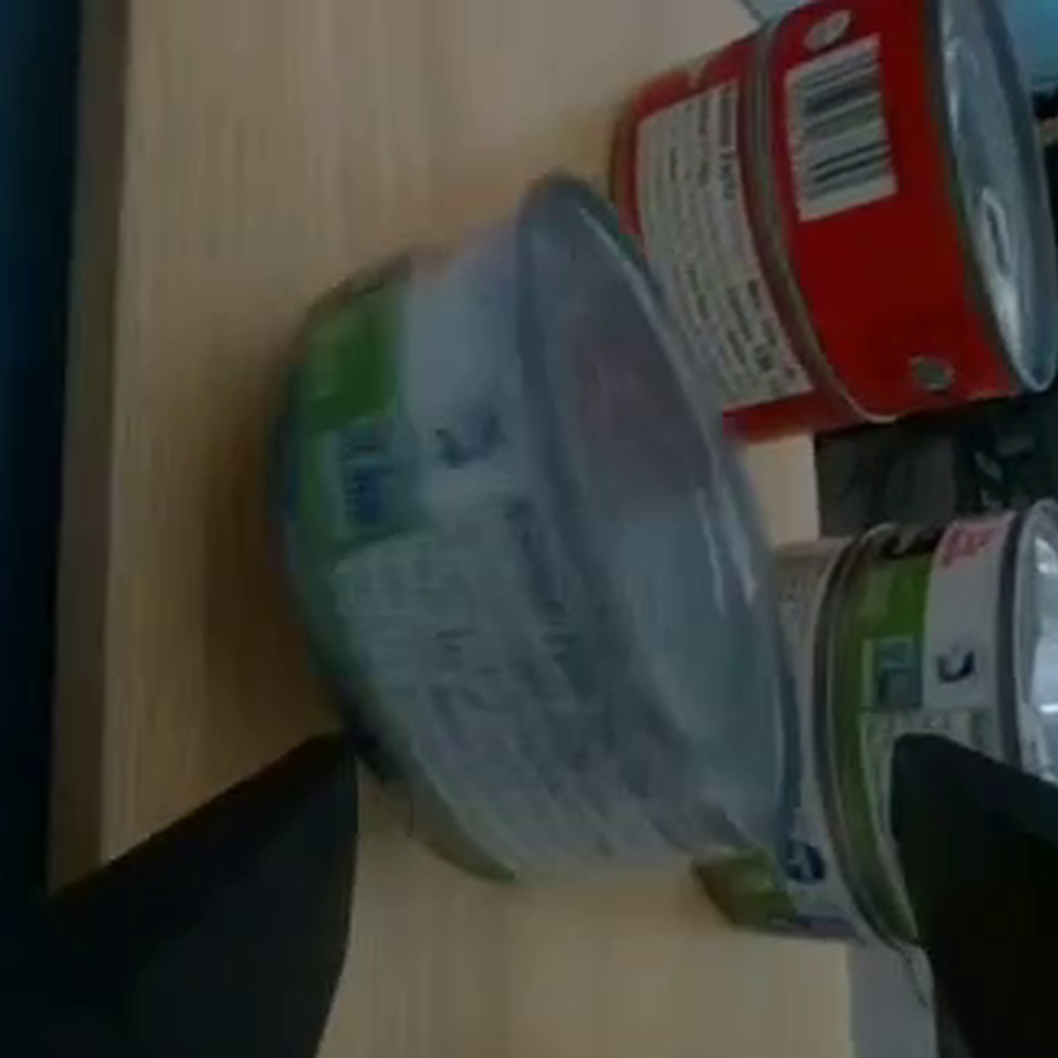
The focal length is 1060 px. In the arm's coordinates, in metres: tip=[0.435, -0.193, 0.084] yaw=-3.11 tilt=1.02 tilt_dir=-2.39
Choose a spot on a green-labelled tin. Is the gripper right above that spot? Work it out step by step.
Green-labelled tin: pixel (515, 535)
Going straight down, the gripper lands at: (580, 771)
Error right in the picture ≈ -0.012 m
Error up in the picture ≈ 0.022 m
Picture right, in the arm's axes = (cos(yaw), sin(yaw)) = (cos(-3.11), sin(-3.11)) = (-1.000, -0.032)
Picture up, in the arm's axes = (-sin(yaw), cos(yaw)) = (0.032, -1.000)
Move = error right × picture right + error up × picture up = -0.012 × (-1.000, -0.032) + 0.022 × (0.032, -1.000) = (0.013, -0.022) m
Target = tip + move = (0.435, -0.193) + (0.013, -0.022) = (0.448, -0.215) m
Length of the move = √(0.013² + (-0.022)²) = 0.026 m
Lined up (within 0.02 m)? 0.026 ≥ 0.02, so no
